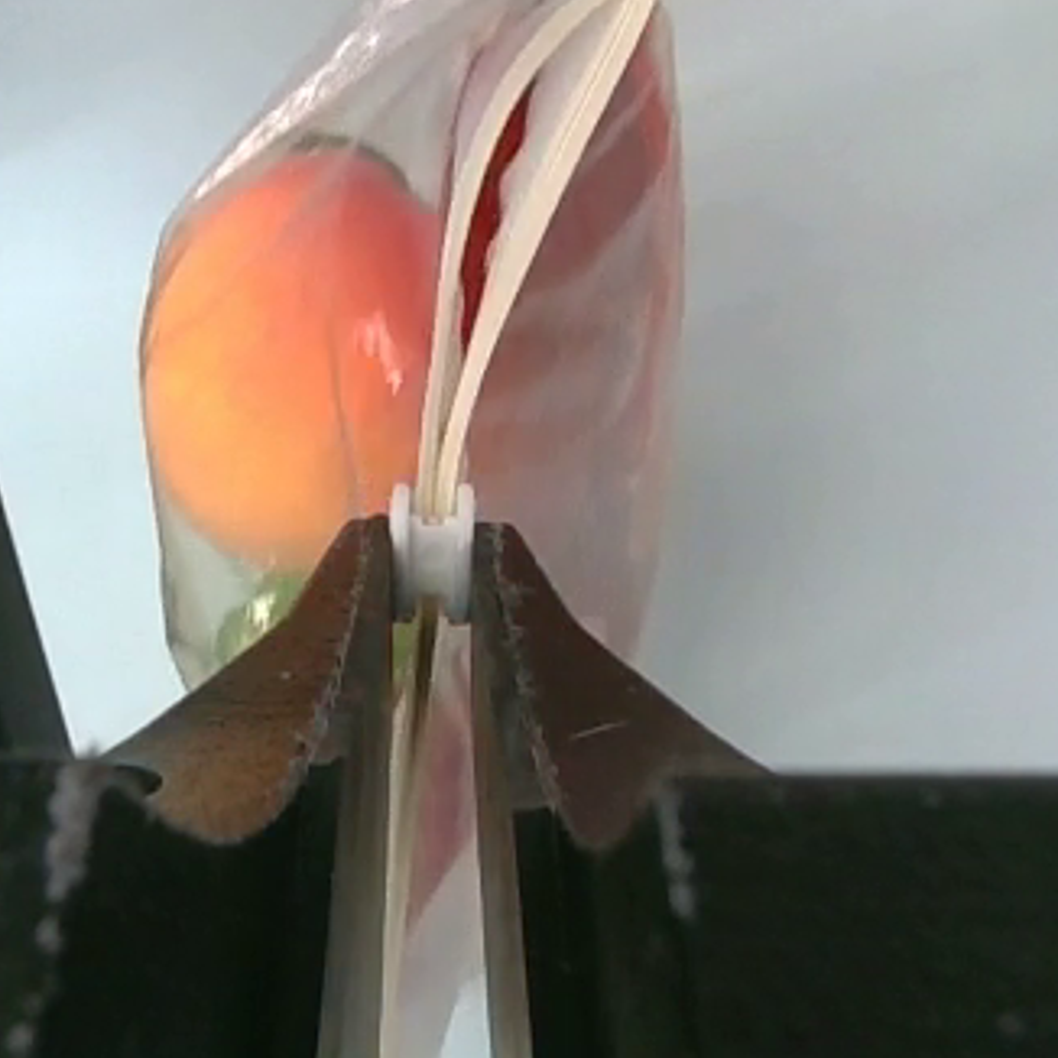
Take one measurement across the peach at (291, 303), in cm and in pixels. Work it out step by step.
Actual span ≈ 7.1 cm
Edges: (263, 566), (308, 153)
Span in pixels = √((308 − 263)² + (566 − 153)²) = 415 px
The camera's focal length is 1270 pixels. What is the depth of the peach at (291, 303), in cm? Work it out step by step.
Depth = focal length × actual span / span in pixels = 1270 × 7.1 / 415 = 21.7 cm
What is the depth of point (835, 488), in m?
0.425
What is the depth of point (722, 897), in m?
0.035
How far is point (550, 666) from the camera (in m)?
0.106
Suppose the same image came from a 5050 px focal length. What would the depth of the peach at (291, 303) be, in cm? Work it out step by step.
Depth = focal length × actual span / span in pixels = 5050 × 7.1 / 415 = 86.4 cm
